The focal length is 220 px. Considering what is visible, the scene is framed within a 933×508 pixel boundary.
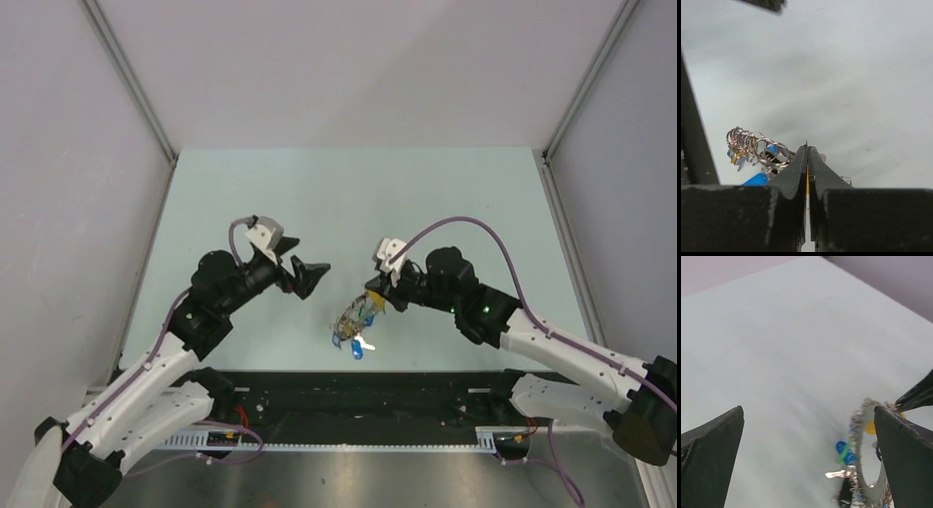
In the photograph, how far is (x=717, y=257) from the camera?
1.919 ft

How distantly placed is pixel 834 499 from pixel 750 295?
561 millimetres

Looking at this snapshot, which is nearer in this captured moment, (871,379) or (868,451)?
(868,451)

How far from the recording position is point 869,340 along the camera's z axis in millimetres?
595

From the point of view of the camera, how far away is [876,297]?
71.8 cm

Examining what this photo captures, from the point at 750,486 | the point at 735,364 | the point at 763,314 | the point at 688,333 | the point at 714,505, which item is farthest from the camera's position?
the point at 763,314

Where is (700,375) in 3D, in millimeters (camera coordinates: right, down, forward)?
(-221, -12, 465)

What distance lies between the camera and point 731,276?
2.126 feet

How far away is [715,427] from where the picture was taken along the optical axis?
0.106m

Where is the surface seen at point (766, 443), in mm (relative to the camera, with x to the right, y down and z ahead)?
(-72, 110, 398)

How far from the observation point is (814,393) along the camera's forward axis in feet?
1.554

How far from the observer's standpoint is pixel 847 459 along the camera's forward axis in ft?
1.290

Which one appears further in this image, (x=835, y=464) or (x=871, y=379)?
(x=871, y=379)

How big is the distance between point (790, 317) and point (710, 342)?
0.216m

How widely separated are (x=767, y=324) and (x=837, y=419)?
30.8cm

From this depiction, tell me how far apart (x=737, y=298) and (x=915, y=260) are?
544 millimetres

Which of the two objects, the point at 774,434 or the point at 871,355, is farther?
the point at 871,355

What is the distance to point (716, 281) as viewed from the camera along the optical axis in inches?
24.54

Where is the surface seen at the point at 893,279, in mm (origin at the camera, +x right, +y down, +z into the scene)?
(294, -345, 750)

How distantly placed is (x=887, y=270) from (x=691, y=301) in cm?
61.9

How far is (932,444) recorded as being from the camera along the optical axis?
8.2 centimetres

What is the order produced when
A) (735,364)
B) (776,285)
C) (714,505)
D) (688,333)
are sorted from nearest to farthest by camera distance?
(714,505) → (735,364) → (688,333) → (776,285)

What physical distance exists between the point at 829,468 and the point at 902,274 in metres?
0.661
